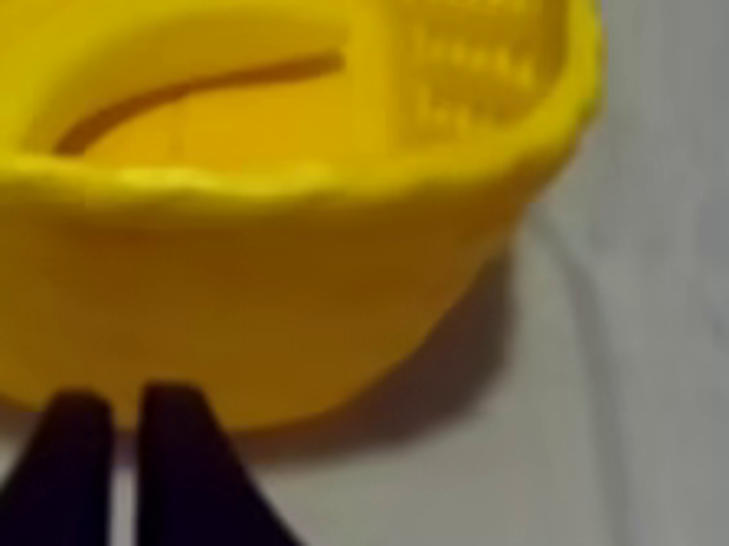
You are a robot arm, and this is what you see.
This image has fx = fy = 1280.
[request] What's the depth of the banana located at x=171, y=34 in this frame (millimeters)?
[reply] 375 mm.
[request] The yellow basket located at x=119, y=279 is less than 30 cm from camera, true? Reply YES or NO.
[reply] YES.
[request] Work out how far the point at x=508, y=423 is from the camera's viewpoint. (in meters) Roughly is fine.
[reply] 0.32 m.
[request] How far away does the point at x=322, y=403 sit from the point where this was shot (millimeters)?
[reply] 285 mm.
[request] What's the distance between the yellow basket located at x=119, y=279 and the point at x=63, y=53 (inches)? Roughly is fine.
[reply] 6 in.
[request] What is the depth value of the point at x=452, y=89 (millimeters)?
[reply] 348 mm.
